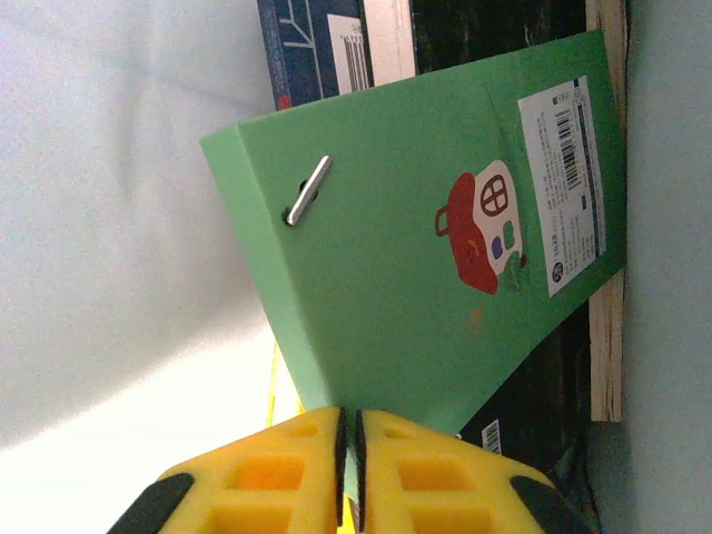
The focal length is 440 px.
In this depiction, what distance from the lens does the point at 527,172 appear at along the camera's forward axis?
0.455ft

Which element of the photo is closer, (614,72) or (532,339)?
(532,339)

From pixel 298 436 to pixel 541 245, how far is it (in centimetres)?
10.7

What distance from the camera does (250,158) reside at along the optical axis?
0.081 metres

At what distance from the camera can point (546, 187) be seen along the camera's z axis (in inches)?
5.76

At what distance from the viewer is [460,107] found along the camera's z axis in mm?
117

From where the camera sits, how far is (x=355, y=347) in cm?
9.7

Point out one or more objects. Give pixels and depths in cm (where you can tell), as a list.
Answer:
- barcode (355, 60)
- green book (423, 256): 11.0 cm

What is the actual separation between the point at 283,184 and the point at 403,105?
39mm

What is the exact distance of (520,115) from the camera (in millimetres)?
135

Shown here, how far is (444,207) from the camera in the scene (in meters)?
0.114

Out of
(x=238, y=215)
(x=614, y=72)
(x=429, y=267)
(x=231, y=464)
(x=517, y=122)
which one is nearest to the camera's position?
(x=231, y=464)

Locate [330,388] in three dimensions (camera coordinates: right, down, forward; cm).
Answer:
(-0.4, 2.5, 9.3)

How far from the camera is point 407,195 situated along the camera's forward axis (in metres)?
0.105

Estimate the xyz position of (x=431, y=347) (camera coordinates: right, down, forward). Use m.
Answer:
(0.021, 0.020, 0.113)

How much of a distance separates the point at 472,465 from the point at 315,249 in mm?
49

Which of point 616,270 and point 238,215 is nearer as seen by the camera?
point 238,215

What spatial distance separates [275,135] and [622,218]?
0.166m
